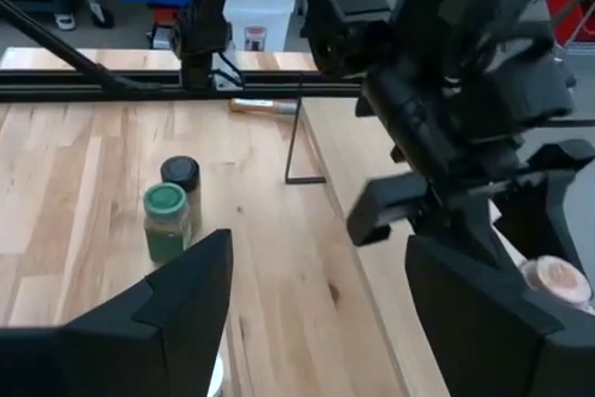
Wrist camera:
To push the green-lidded oregano jar at (167,205) toward the gripper, which side of it should your hand go on, left or right, as seen from the camera? -> left
Would cropping away the left half of the photo leave the green-lidded oregano jar at (167,205) in it? -> no
In an unaltered print of this photo, which half, left or right, should you tell a friend to check for the dark-lidded spice jar at (180,168)? -> left
Which direction, right or left, would you tug the dark-lidded spice jar at (180,168) to get it farther from the middle of the image? -> left
